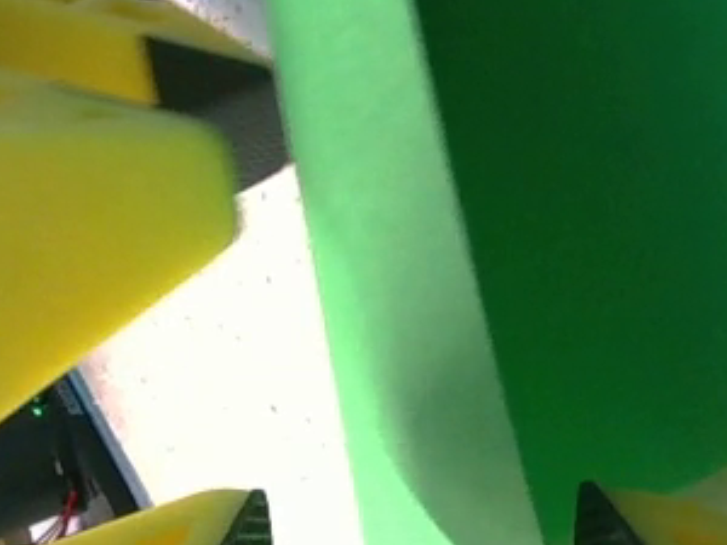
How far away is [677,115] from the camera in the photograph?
3.11 inches

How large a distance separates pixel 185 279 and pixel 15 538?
1.397 ft

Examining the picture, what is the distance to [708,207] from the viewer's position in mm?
82

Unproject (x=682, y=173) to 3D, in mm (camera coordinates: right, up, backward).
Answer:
(28, 9, -81)

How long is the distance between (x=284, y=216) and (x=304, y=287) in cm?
1.5

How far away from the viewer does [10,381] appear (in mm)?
100

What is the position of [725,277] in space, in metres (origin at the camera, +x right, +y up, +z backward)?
(0.033, 0.000, -0.084)

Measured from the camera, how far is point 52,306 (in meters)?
0.101

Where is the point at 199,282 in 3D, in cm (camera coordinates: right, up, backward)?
(-4.4, -0.2, -26.0)

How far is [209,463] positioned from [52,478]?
209mm

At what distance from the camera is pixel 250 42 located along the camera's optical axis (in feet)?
0.615

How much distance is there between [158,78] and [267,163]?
0.79 inches

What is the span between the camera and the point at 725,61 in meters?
0.076

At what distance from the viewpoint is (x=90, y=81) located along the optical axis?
0.140 m

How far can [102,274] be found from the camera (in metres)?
0.103

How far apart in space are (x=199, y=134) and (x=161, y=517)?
42mm

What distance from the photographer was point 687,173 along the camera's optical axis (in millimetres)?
81
